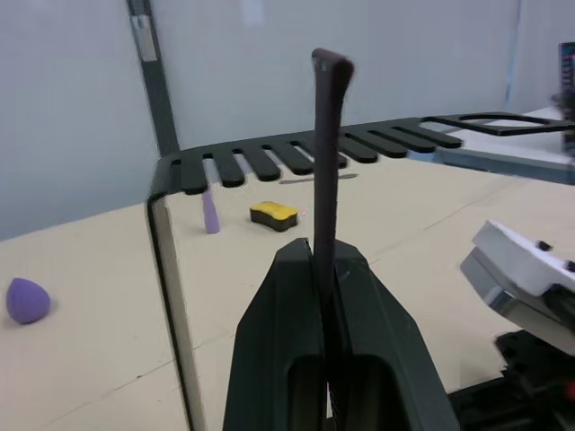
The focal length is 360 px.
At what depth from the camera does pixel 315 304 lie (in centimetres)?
6.6

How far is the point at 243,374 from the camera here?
0.194ft

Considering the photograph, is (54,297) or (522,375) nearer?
(522,375)

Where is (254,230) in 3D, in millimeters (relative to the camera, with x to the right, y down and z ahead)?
(-39, 18, 474)

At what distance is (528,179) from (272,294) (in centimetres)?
63.9

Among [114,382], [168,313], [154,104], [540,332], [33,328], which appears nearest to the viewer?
[168,313]

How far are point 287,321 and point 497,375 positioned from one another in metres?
0.227

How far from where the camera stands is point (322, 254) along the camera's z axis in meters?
0.070

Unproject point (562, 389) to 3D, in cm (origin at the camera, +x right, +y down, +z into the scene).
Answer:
(11.6, 7.1, 14.5)

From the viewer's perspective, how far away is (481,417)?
0.536ft

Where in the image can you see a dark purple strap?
(327, 134)

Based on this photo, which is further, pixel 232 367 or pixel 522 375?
pixel 522 375

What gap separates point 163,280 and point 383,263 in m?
0.305

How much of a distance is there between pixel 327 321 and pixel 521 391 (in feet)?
0.488

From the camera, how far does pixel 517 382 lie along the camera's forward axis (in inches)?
6.41

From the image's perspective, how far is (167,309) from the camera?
9.5cm

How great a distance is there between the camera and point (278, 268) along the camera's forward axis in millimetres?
75

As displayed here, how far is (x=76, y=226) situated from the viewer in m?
0.555
